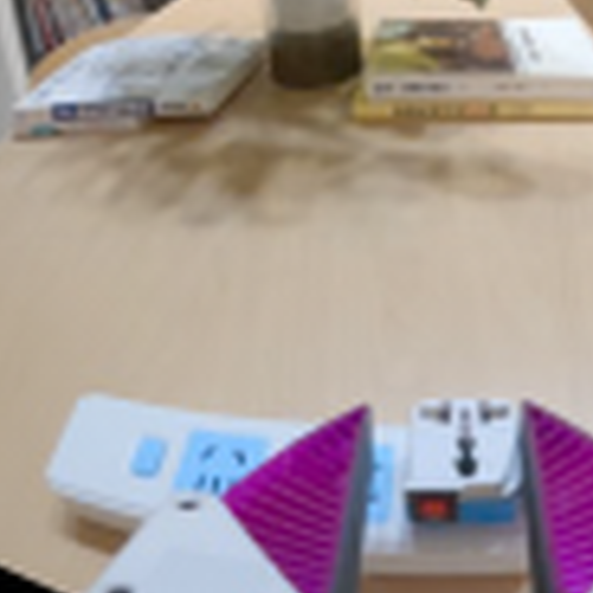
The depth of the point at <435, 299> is twenty-nine centimetres.
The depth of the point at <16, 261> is thirty-eight centimetres.
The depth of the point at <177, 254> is thirty-six centimetres.
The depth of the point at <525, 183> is thirty-five centimetres.
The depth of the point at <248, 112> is forty-nine centimetres.
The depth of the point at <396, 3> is seventy-two centimetres.
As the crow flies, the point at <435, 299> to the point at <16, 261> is thirty centimetres.
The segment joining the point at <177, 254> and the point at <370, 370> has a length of sixteen centimetres.
